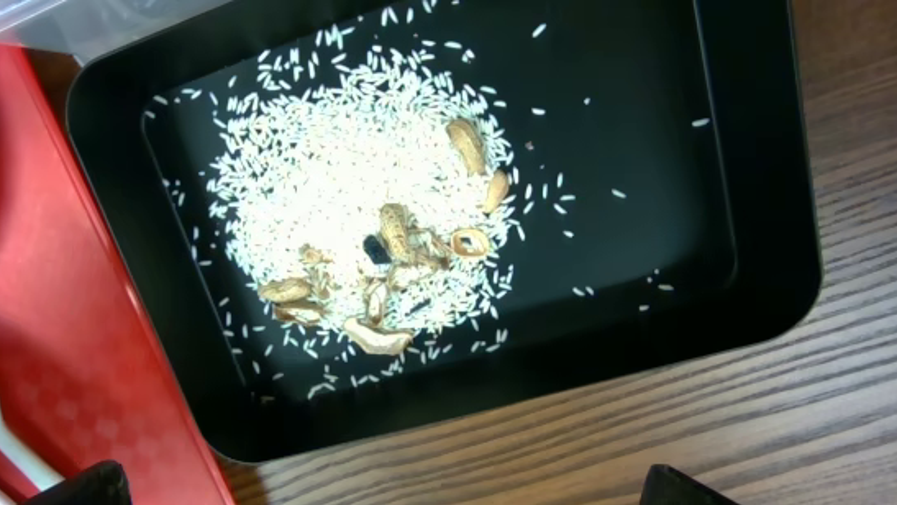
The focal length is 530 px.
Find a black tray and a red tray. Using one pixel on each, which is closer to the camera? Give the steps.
Black tray: pixel (674, 63), depth ≈ 22.1 cm
Red tray: pixel (25, 309), depth ≈ 28.2 cm
Comparison: 22.1 < 28.2
Closer: black tray
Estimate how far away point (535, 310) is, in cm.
25.5
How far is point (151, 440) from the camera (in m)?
0.296
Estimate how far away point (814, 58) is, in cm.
21.7
